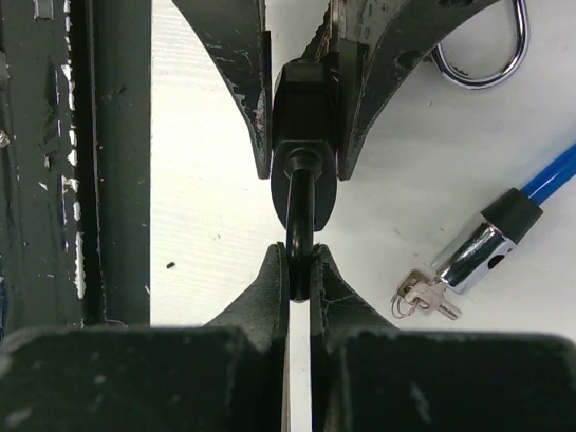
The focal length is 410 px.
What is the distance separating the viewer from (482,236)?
20.5cm

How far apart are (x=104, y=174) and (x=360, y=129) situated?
0.191 metres

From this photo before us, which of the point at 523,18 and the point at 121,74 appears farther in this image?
the point at 121,74

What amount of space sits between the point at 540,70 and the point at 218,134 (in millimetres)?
170

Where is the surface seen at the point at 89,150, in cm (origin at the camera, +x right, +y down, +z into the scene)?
(-12.4, -4.1, 26.1)

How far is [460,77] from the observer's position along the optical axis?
199 mm

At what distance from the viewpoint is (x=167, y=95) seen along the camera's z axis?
230mm

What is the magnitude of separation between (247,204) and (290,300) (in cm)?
15.4

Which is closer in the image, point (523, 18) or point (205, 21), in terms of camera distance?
point (205, 21)

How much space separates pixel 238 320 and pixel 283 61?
0.166 meters

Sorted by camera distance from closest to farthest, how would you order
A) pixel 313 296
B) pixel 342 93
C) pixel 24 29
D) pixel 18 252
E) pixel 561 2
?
1. pixel 313 296
2. pixel 342 93
3. pixel 561 2
4. pixel 24 29
5. pixel 18 252

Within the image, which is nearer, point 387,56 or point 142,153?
point 387,56

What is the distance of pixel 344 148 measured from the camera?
0.534 feet

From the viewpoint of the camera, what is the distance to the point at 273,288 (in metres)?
0.101

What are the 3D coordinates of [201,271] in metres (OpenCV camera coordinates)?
(-0.054, 0.035, 0.263)

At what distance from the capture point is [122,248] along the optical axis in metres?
0.287

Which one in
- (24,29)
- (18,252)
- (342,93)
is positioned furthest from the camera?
(18,252)

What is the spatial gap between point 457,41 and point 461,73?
0.016 meters

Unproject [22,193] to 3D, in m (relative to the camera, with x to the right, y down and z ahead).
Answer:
(-0.165, -0.014, 0.263)

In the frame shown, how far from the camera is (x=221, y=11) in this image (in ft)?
0.311

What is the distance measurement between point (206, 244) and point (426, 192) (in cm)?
13.3

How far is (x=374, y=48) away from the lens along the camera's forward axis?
0.372ft

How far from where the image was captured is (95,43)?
0.801 ft
